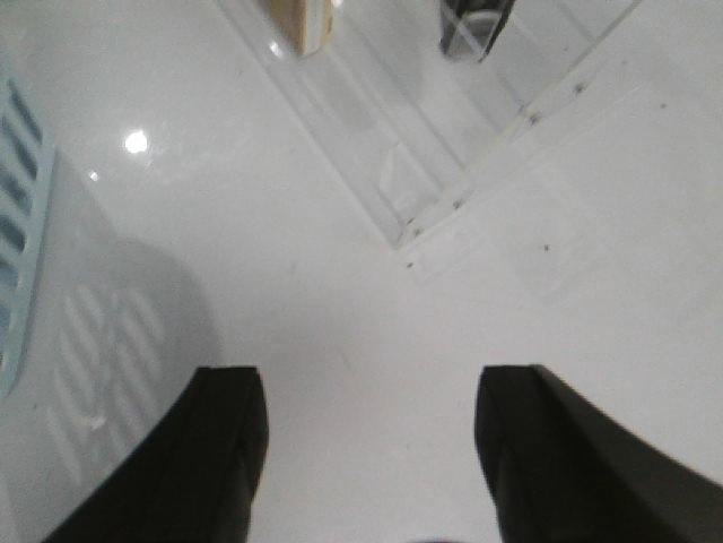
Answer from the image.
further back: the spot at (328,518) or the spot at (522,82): the spot at (522,82)
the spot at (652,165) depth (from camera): 38 cm
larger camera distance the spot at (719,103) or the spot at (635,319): the spot at (719,103)
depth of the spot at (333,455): 30 cm
